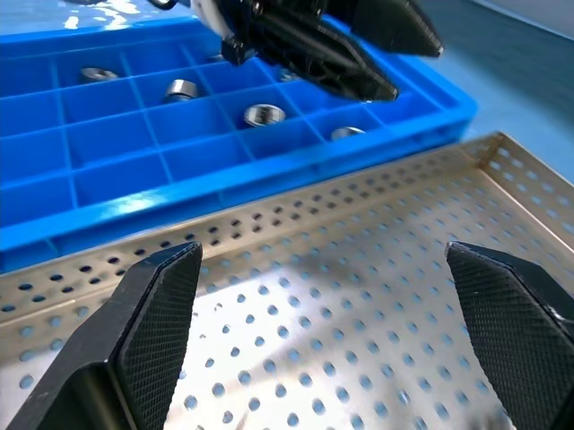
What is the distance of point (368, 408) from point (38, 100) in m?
0.315

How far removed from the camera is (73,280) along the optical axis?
194 mm

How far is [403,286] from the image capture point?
23.1cm

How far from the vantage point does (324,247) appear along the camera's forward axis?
0.806 ft

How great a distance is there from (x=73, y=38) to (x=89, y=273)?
229 mm

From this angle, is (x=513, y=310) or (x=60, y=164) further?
(x=60, y=164)

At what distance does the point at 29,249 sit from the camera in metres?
0.170

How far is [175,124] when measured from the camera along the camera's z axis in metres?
0.287

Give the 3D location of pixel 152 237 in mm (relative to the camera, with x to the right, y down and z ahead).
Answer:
(-73, 12, 198)

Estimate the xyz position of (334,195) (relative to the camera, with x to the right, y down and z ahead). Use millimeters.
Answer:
(36, -15, 250)

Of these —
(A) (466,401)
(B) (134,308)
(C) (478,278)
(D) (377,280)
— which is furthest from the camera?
(D) (377,280)

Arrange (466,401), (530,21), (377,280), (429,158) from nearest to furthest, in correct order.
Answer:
(466,401)
(377,280)
(429,158)
(530,21)

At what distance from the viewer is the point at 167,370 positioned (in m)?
0.075

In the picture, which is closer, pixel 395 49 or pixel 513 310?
pixel 513 310

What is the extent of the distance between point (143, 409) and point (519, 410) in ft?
0.235

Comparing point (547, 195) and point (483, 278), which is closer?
point (483, 278)

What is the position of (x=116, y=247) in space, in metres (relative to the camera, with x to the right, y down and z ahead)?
(-0.090, 0.016, 0.190)

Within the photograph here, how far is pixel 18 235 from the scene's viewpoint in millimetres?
168

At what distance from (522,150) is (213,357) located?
0.901 ft

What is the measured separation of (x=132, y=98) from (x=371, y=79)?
222 millimetres

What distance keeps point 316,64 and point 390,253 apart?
13.5cm

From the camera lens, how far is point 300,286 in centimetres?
22.6

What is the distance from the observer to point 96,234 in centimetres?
18.4
